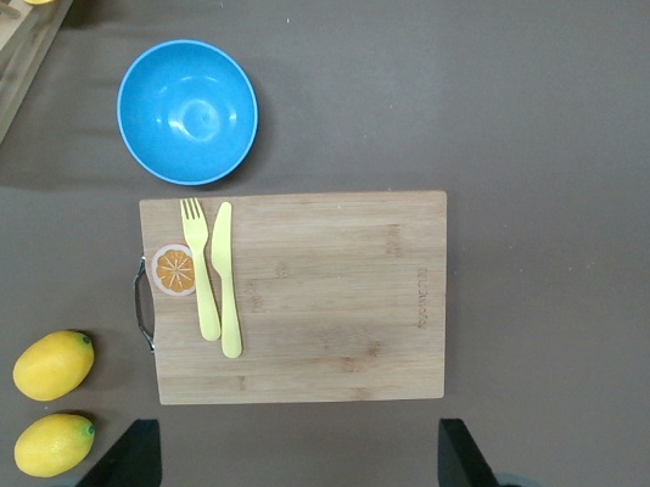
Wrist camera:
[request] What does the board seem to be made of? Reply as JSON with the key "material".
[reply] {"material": "wood"}
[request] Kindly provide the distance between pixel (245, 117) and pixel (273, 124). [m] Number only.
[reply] 0.038
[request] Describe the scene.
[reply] A wooden board with a metal handle lies on a grey surface, holding a pale yellow fork and knife and an orange citrus slice. A blue bowl sits above it, and two lemons are to the lower left. Two dark gripper fingers show at the bottom edge, and part of a wooden object is in the top left corner.
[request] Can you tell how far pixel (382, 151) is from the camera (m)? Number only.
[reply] 0.509
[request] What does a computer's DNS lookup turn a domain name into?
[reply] An IP address
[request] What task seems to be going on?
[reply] Possibly arranging or picking up kitchen items
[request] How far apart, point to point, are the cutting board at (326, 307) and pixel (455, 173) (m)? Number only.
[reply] 0.203
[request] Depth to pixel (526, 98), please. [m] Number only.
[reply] 0.498
